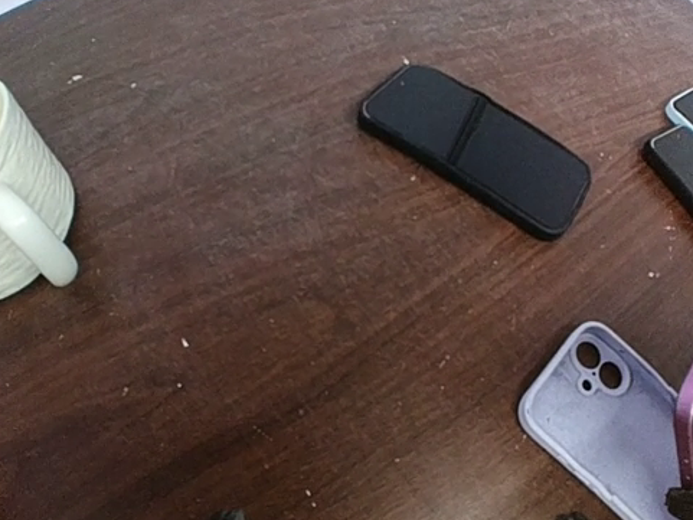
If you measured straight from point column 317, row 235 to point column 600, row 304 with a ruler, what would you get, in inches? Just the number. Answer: 6.6
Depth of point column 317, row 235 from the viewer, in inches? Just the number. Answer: 10.4
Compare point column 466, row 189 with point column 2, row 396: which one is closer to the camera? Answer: point column 2, row 396
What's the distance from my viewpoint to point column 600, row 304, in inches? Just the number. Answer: 10.1
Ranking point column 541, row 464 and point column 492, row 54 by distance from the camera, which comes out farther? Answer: point column 492, row 54
